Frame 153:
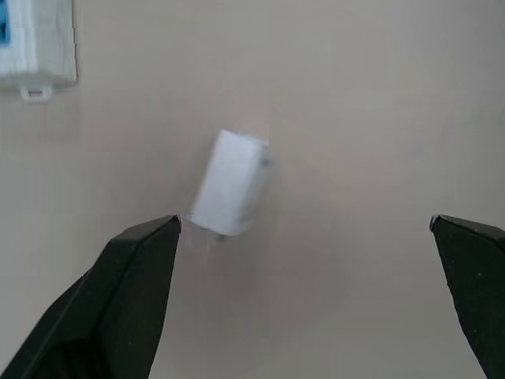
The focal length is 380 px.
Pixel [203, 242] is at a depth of 20 cm.
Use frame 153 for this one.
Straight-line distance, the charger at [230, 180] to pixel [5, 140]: 15 cm.
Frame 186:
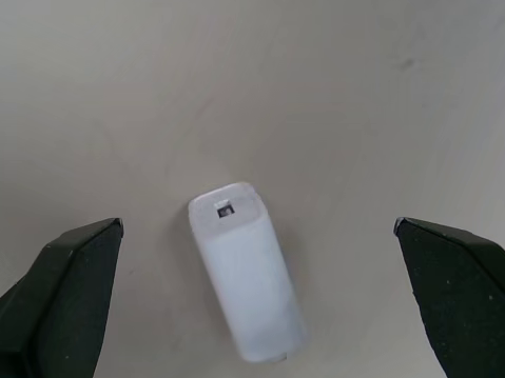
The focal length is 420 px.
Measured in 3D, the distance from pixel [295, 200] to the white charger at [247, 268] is 4 cm.
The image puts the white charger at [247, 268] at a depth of 12 cm.
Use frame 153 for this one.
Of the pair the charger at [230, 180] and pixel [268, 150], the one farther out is pixel [268, 150].
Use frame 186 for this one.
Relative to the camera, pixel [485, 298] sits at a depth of 7 cm.
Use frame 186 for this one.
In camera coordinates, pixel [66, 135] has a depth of 12 cm.
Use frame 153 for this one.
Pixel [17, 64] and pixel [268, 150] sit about 13 cm from each other.
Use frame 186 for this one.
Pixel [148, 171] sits 13 cm from the camera.
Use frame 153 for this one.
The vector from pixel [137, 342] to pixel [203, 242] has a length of 13 cm.
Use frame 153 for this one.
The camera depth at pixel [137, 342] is 7 cm.
